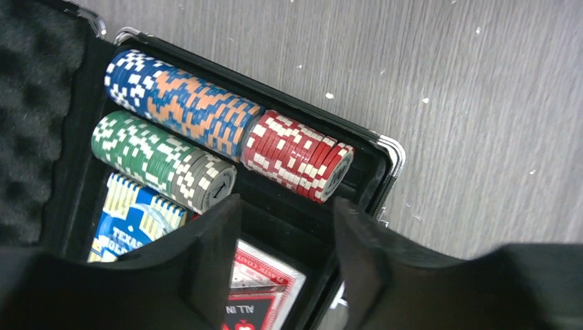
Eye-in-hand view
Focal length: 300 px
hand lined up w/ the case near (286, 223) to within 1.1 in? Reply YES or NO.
NO

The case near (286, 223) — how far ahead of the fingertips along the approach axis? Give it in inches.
1.0 in in the pointing direction.

